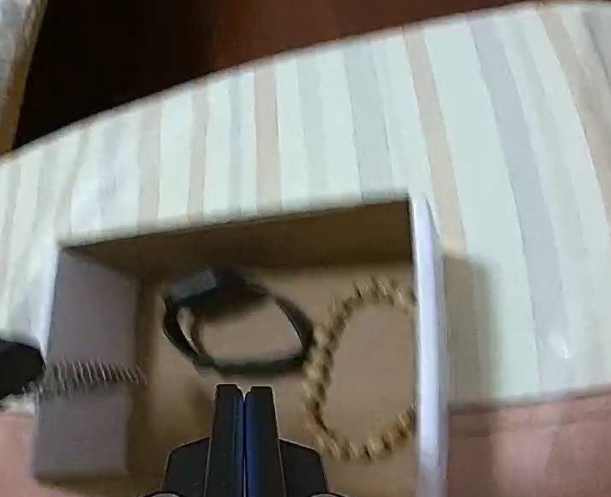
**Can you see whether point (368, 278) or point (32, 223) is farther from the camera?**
Farther: point (32, 223)

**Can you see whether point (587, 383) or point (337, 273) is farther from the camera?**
Farther: point (337, 273)

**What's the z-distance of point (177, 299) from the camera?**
Looks like 0.254 m.

